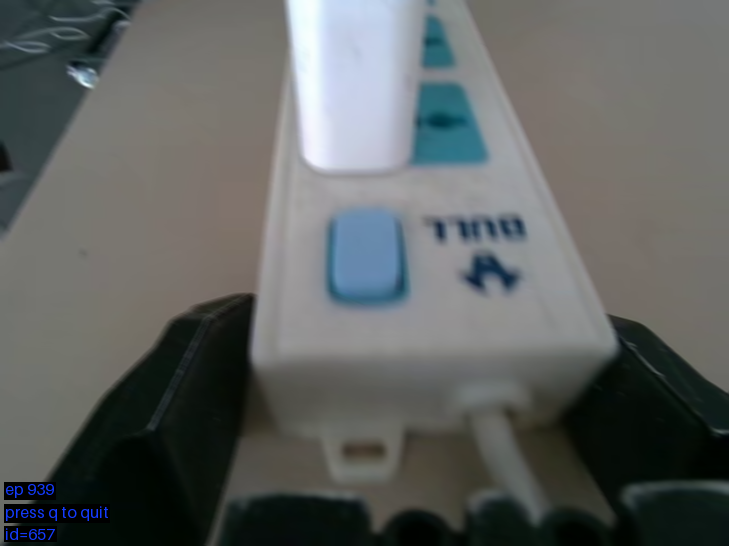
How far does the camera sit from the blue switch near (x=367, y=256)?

3.1 inches

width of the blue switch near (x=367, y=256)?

0.5 inches

